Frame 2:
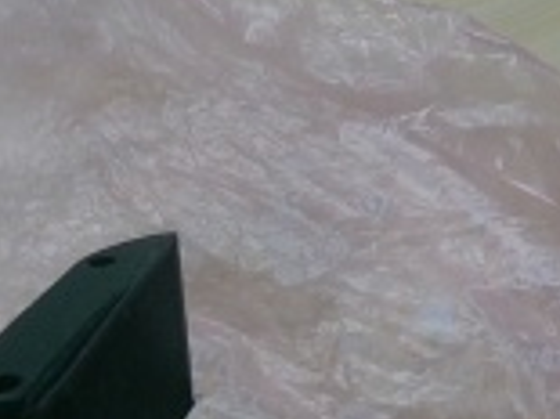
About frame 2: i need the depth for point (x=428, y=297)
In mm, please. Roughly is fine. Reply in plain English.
It's 176 mm away.

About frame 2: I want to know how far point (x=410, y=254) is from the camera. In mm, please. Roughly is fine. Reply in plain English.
Approximately 182 mm.

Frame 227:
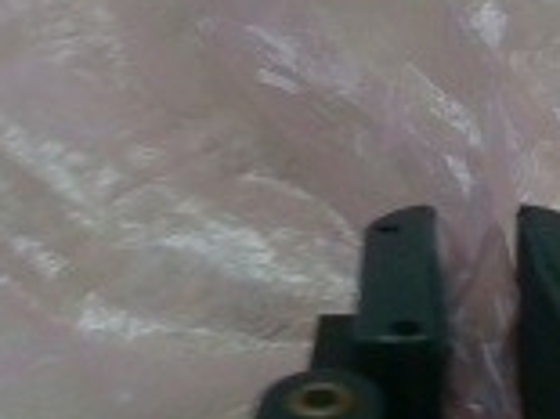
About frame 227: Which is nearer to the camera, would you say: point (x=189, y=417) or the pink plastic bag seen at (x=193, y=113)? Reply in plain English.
Looks like point (x=189, y=417).

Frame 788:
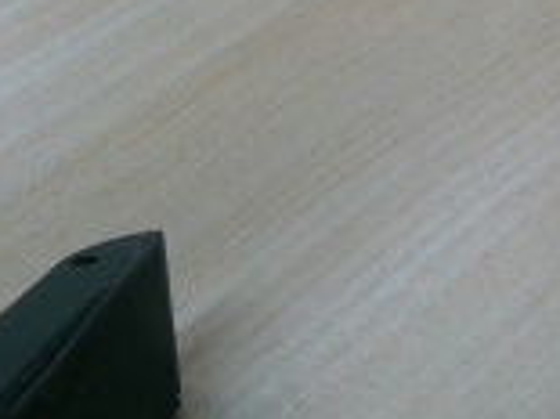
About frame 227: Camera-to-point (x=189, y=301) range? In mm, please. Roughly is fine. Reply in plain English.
Point (x=189, y=301) sits about 102 mm away.

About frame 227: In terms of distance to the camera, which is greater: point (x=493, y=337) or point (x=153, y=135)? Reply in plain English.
Point (x=153, y=135) sits farther back.

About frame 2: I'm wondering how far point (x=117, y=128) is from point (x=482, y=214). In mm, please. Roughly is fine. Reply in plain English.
93 mm

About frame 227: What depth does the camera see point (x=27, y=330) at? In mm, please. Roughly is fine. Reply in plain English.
102 mm or so.

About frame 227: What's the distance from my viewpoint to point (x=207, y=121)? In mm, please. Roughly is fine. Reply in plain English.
It's 119 mm away.

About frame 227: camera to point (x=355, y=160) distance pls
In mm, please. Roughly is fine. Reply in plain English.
Its depth is about 111 mm.

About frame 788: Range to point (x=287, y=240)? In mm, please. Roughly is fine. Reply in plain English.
Estimated at 121 mm.

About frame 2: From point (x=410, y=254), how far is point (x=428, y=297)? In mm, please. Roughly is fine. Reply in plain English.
The distance is about 12 mm.

